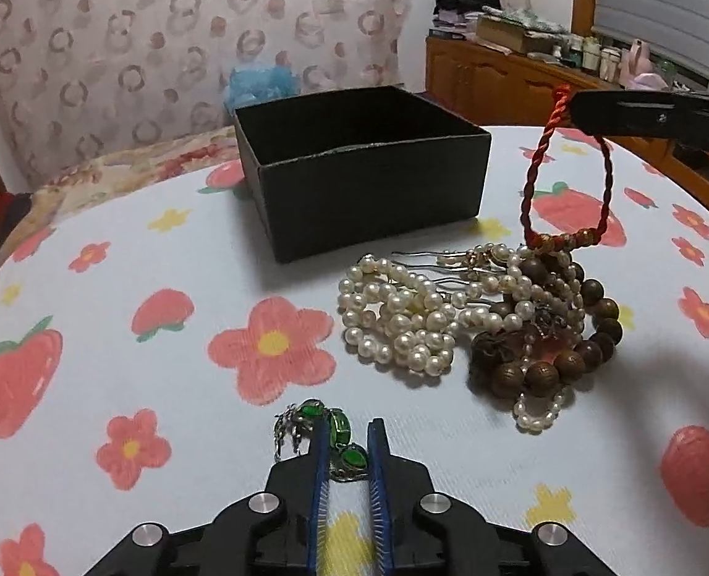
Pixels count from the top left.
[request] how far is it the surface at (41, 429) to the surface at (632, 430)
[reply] 10.6 inches
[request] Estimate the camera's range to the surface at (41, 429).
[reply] 5.0 inches
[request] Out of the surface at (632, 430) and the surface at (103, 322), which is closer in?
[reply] the surface at (632, 430)
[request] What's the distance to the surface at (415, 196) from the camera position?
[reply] 7.9 inches
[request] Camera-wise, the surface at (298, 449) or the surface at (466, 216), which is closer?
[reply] the surface at (298, 449)
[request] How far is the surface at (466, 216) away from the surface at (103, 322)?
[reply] 8.7 inches
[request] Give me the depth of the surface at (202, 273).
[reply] 7.9 inches
